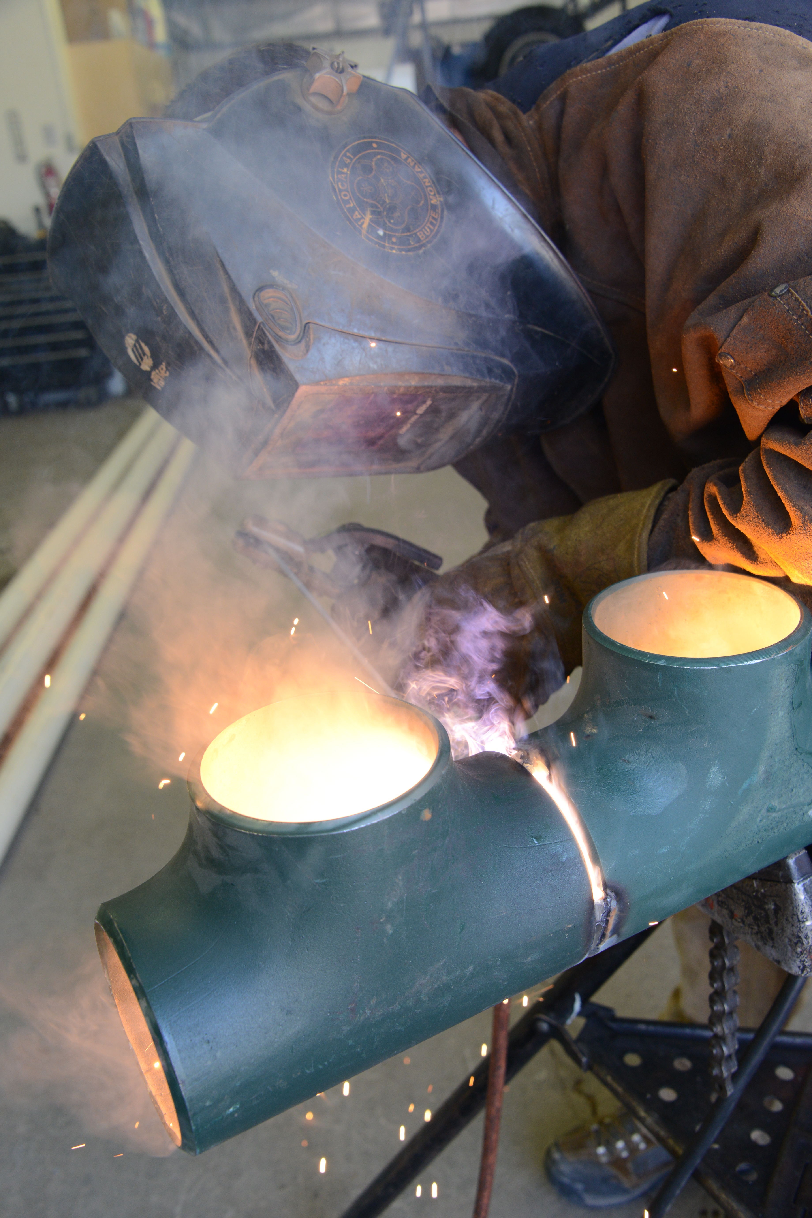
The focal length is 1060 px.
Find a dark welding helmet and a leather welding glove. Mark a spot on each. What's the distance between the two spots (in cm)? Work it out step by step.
Dark welding helmet: pixel (322, 280), depth ≈ 68.3 cm
Leather welding glove: pixel (521, 614), depth ≈ 73.5 cm
Gap across the image ≈ 25.4 cm
Depth gap = 73.5 - 68.3 = 5.2 cm
Straight-line distance = √(gap across the image² + depth gap²) = √(25.4² + 5.2²) = 25.9 cm
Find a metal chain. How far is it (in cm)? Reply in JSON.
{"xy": [723, 1007], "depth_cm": 69.3}
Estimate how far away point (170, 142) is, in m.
0.658
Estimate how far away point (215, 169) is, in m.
0.664
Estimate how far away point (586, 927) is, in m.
0.518
